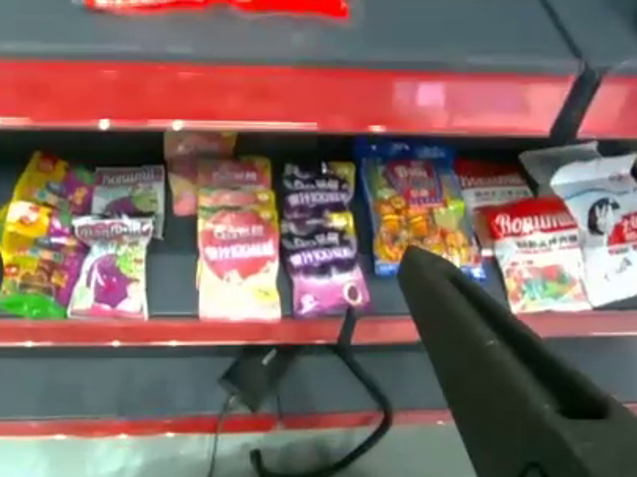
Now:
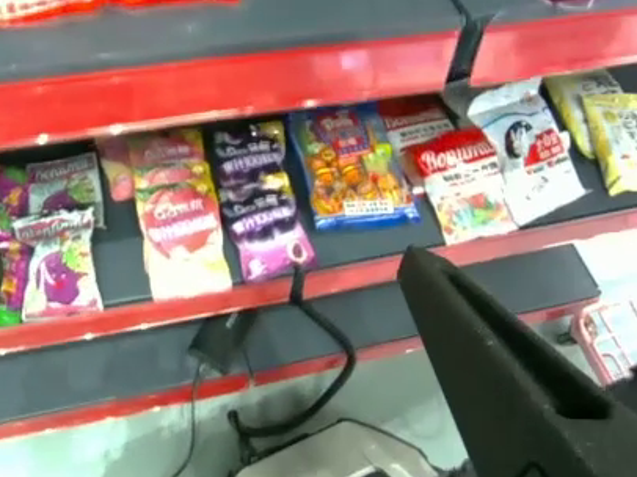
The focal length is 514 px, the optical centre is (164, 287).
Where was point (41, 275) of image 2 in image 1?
[93, 274]
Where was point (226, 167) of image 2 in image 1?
[292, 199]
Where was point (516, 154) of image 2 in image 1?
[600, 231]
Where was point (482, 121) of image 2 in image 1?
[565, 192]
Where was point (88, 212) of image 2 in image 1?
[149, 221]
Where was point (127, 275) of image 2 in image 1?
[177, 289]
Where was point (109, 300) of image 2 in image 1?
[155, 311]
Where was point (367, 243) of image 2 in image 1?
hidden
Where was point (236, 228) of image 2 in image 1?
[293, 260]
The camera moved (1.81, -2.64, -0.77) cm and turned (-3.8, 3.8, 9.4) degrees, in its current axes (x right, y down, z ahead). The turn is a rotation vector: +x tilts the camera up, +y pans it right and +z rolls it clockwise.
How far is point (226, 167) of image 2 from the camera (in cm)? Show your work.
Same point in image 1: (292, 199)
Lens distortion: small
With the camera's turn undone = (292, 199) rotated by (3.8, -3.8, -9.4) degrees = (239, 148)
Shift in y = 148 - 167 = -19 px
Pixels from centre = 148 - 287 = -139 px
Depth = (focal length * move down - pixels from centre * move ahead) / shift = (514 * (-2.64) - (-139) * (-0.77)) / (-19) = (-1356.96 - 107.03) / (-19) = -1463.99 / (-19) = 77.1 cm
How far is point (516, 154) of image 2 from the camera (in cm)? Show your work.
Same point in image 1: (600, 231)
Lens distortion: small
With the camera's turn undone = (600, 231) rotated by (3.8, -3.8, -9.4) degrees = (533, 135)
Shift in y = 135 - 154 = -19 px
Pixels from centre = 135 - 287 = -152 px
Depth = (focal length * move down - pixels from centre * move ahead) / shift = (514 * (-2.64) - (-152) * (-0.77)) / (-19) = (-1356.96 - 117.04) / (-19) = -1474 / (-19) = 77.6 cm
